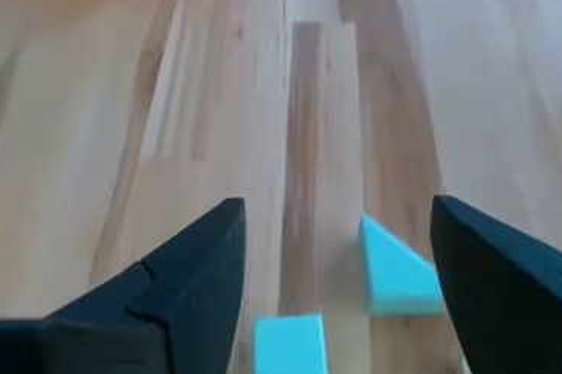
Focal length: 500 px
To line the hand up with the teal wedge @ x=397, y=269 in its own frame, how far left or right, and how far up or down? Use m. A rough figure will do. right: 0.03, then down: 0.08
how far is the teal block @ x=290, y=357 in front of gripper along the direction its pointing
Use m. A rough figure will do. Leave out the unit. 0.06
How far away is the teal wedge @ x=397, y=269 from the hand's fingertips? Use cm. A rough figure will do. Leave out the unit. 13
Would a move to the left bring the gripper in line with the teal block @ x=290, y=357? Yes.
